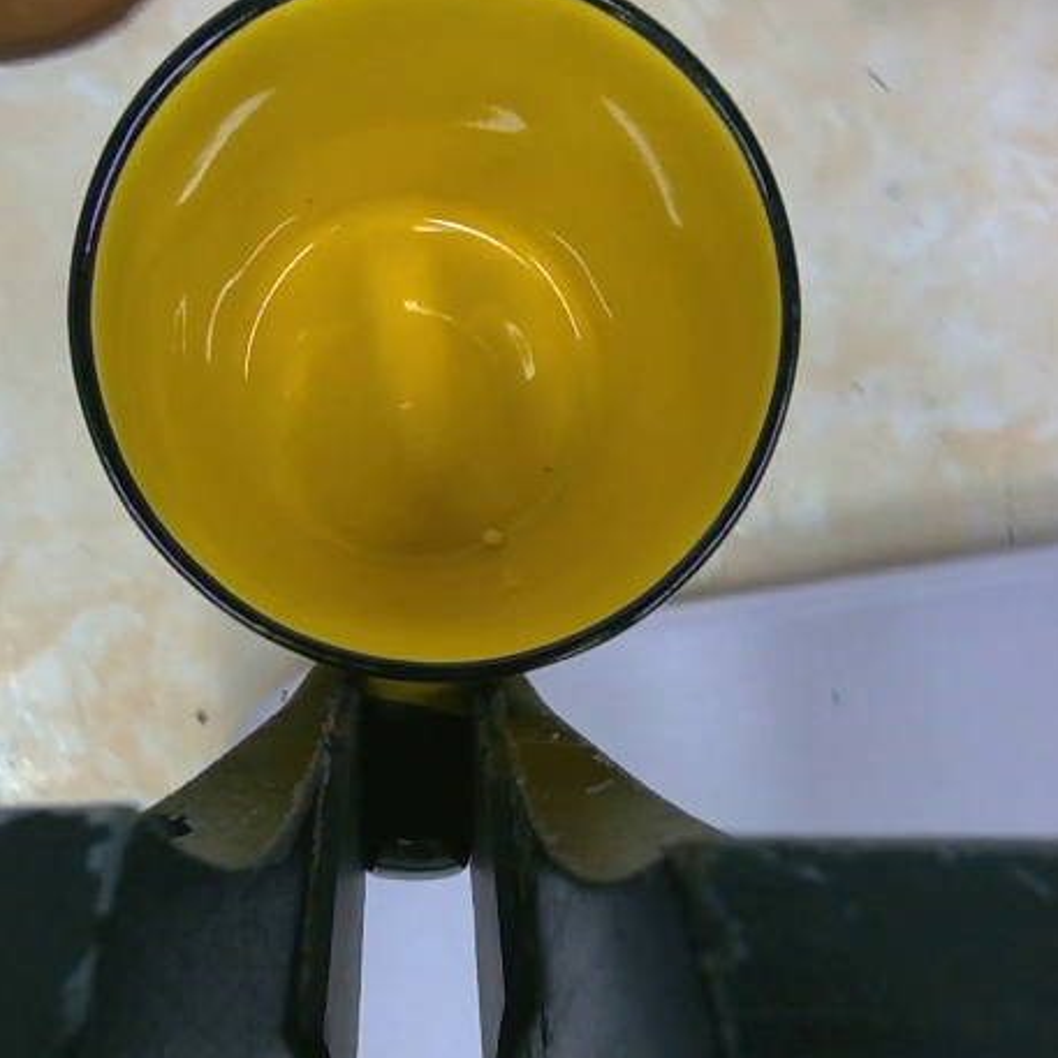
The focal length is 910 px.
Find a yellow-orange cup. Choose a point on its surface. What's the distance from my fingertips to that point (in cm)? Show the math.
Where the fingertips would meet: pixel (422, 657), depth ≈ 14.9 cm
Yellow-orange cup: pixel (434, 267), depth ≈ 14.5 cm
Forward = object depth - fingertip depth = 14.5 - 14.9 = -0.4 cm
Right of the fingertips ≈ 0.2 cm
Down from the fingertips ≈ -6.3 cm
Total distance = √(forward² + right² + down²) = √((-0.4)² + 0.2² + (-6.3)²) = 6.3 cm
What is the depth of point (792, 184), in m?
0.24
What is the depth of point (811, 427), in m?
0.24
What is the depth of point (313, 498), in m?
0.15
